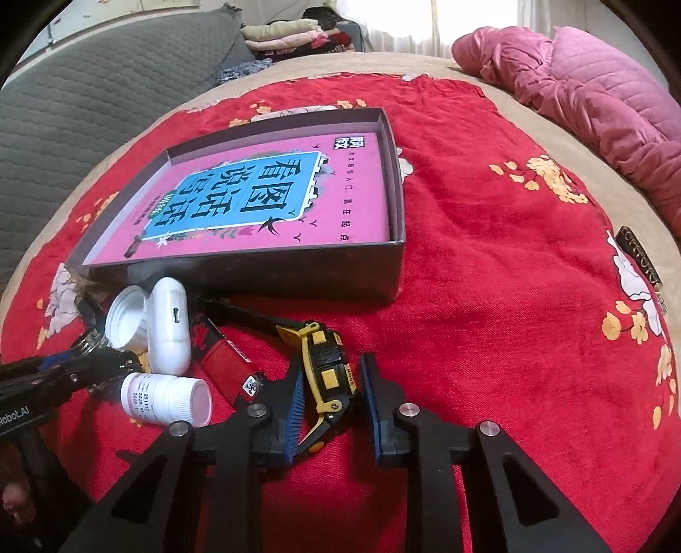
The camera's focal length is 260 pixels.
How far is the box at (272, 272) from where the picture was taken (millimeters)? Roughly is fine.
126 mm
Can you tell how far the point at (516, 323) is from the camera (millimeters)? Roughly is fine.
113 mm
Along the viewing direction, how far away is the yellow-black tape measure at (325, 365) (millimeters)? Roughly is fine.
100 mm
